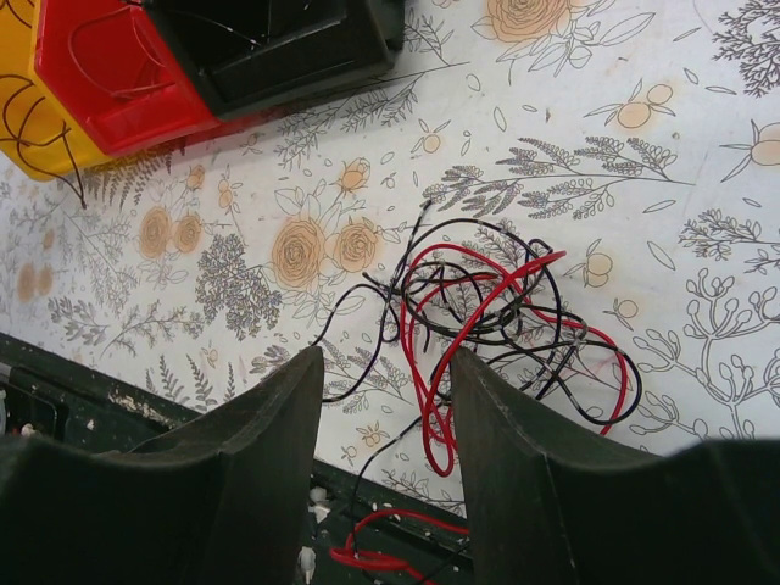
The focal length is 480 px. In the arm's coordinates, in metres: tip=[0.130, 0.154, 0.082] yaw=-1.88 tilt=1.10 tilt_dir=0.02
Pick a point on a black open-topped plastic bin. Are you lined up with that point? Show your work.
Black open-topped plastic bin: at (252, 55)
Where the gripper would land if lowered vertically: (478, 359)
Offset right in the image ≈ -0.098 m
Offset up in the image ≈ 0.153 m
Image right, in the arm's axes = (cos(yaw), sin(yaw)) = (cos(-1.88), sin(-1.88)) = (-0.304, -0.953)
Image up, in the arm's axes = (-sin(yaw), cos(yaw)) = (0.953, -0.304)
Move = offset right * image right + offset up * image up = -0.098 * (-0.304, -0.953) + 0.153 * (0.953, -0.304) = (0.176, 0.047) m
Target = tip + move = (0.130, 0.154) + (0.176, 0.047) = (0.306, 0.201) m
Distance to move = sqrt(0.176^2 + 0.047^2) = 0.182 m
Lined up (within 0.02 m)? 0.182 >= 0.02, so no
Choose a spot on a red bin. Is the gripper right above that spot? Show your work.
Red bin: at (104, 61)
Where the gripper would land if lowered vertically: (478, 359)
Offset right in the image ≈ -0.253 m
Offset up in the image ≈ 0.207 m
Image right, in the arm's axes = (cos(yaw), sin(yaw)) = (cos(-1.88), sin(-1.88)) = (-0.304, -0.953)
Image up, in the arm's axes = (-sin(yaw), cos(yaw)) = (0.953, -0.304)
Move = offset right * image right + offset up * image up = -0.253 * (-0.304, -0.953) + 0.207 * (0.953, -0.304) = (0.274, 0.178) m
Target = tip + move = (0.130, 0.154) + (0.274, 0.178) = (0.404, 0.332) m
Distance to move = sqrt(0.274^2 + 0.178^2) = 0.327 m
Lined up (within 0.02 m)? 0.327 >= 0.02, so no
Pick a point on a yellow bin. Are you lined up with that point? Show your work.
Yellow bin: at (44, 143)
Where the gripper would land if lowered vertically: (478, 359)
Offset right in the image ≈ -0.329 m
Offset up in the image ≈ 0.165 m
Image right, in the arm's axes = (cos(yaw), sin(yaw)) = (cos(-1.88), sin(-1.88)) = (-0.304, -0.953)
Image up, in the arm's axes = (-sin(yaw), cos(yaw)) = (0.953, -0.304)
Move = offset right * image right + offset up * image up = -0.329 * (-0.304, -0.953) + 0.165 * (0.953, -0.304) = (0.257, 0.263) m
Target = tip + move = (0.130, 0.154) + (0.257, 0.263) = (0.387, 0.417) m
Distance to move = sqrt(0.257^2 + 0.263^2) = 0.368 m
Lined up (within 0.02 m)? 0.368 >= 0.02, so no
